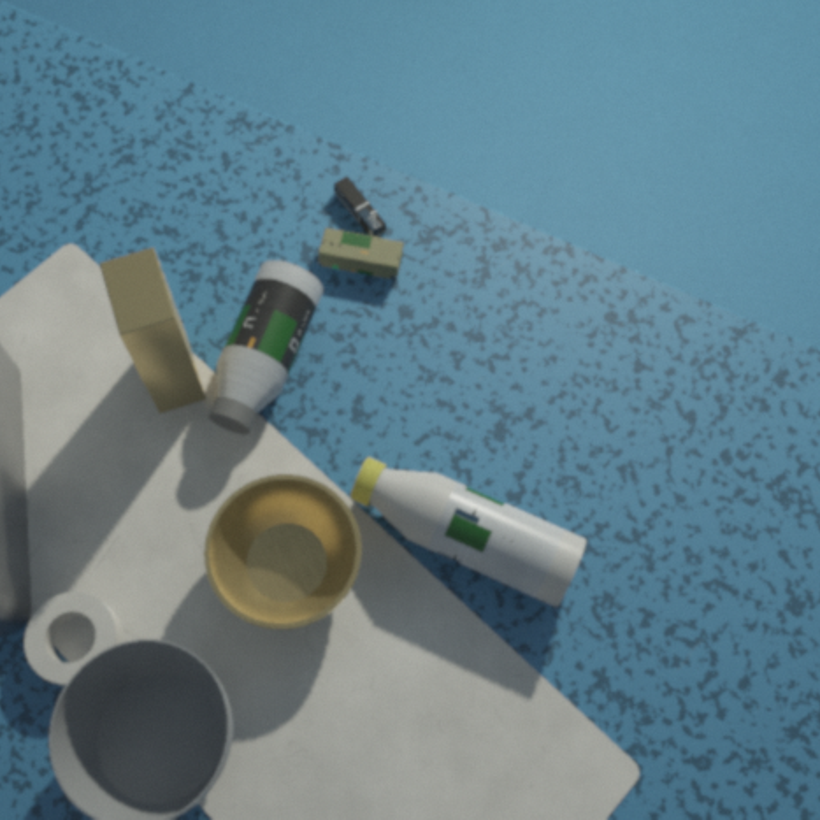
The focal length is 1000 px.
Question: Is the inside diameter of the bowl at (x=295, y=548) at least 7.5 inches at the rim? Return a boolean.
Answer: False

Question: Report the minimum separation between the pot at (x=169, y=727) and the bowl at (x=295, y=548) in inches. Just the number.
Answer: 1.4

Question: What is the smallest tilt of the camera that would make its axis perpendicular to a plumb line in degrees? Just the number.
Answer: 68

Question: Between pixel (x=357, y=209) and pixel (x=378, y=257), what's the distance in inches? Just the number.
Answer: 1.9

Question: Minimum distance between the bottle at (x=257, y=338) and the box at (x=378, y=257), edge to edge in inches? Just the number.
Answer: 1.2

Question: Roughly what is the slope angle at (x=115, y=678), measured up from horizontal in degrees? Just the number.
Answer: 74

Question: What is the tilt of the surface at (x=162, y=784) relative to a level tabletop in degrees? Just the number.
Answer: 0

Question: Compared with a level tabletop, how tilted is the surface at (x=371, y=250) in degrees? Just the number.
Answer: 0

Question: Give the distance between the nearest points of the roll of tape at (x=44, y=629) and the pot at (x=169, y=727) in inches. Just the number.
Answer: 0.4

